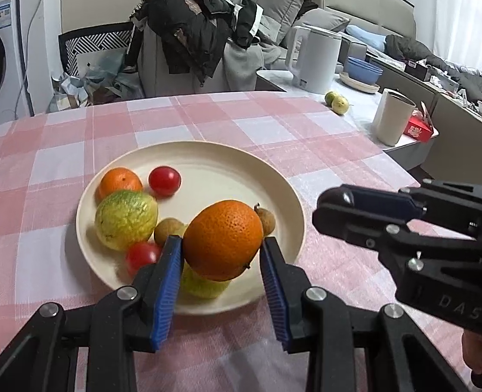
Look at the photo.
### Check if the pink checked cloth at pixel (x=13, y=205) is closer to camera than the clothes-draped chair at pixel (x=194, y=33).
yes

### Which of the green-yellow fruit at pixel (x=126, y=219) and the white kettle at pixel (x=315, y=55) is the camera farther from?
the white kettle

### Assess if the cup at pixel (x=393, y=116) is at a larger distance from the camera than point (x=216, y=99).
yes

